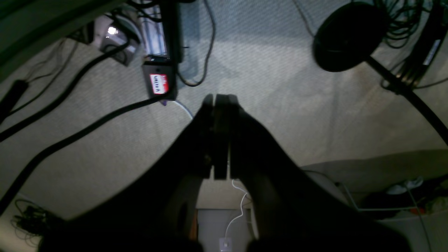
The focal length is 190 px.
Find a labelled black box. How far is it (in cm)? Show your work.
Pixel: (159, 84)
Endpoints: (145, 82), (175, 78)
Size in pixels = √((175 − 145)² + (82 − 78)²) = 30 px
Real size ≈ 9.5 cm
Distance from the camera = focal length × real size / size in pixels = 190 × 9.5 / 30 = 60.2 cm
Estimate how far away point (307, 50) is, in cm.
60.5
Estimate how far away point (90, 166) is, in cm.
94.7
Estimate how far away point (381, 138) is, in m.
0.936
